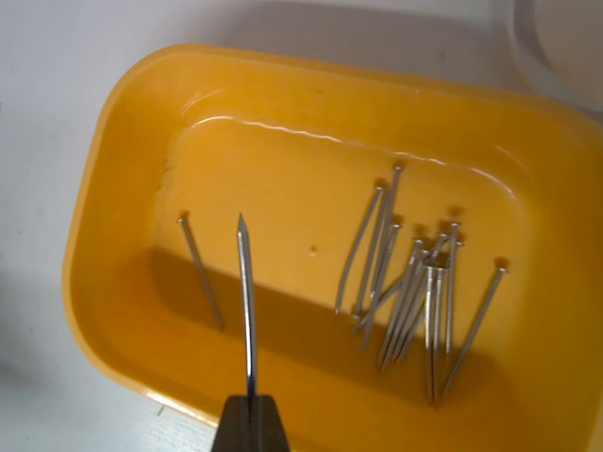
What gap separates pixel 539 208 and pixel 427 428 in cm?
12.3

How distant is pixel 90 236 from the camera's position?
0.180 m

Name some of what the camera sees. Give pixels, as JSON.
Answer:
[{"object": "single nail", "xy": [248, 296]}]

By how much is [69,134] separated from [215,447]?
0.255 m

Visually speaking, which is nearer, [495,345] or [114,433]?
[495,345]

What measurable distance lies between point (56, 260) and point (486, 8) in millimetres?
320

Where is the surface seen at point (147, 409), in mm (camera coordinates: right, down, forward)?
(-104, 115, 234)

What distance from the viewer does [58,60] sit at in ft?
0.813

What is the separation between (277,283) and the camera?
22.6 cm

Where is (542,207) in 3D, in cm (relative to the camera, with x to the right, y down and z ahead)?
(12.2, -1.0, 20.7)

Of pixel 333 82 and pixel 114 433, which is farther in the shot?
pixel 114 433

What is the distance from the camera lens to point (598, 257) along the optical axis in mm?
170

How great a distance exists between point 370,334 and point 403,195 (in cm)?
7.7

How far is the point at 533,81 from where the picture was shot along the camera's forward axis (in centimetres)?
21.4

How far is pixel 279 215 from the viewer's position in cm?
22.7

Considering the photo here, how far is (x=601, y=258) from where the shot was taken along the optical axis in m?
0.168

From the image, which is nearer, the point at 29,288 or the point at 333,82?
the point at 333,82

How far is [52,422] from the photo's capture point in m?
0.240
